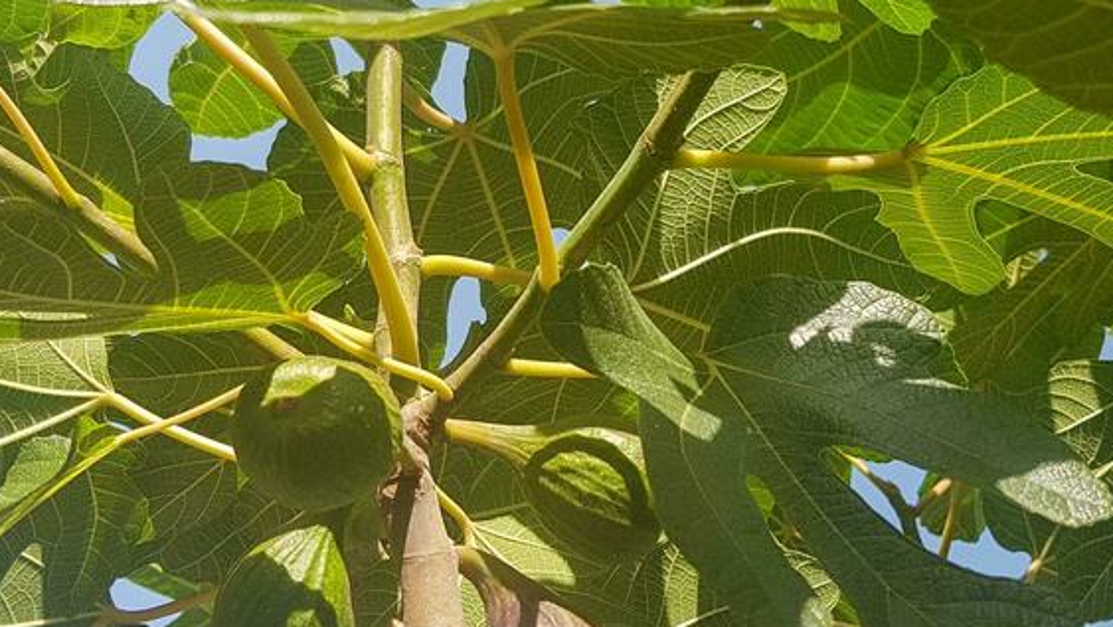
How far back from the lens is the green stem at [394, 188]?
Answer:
approx. 63.0 centimetres
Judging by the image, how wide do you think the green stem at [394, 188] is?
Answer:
approx. 0.9 centimetres
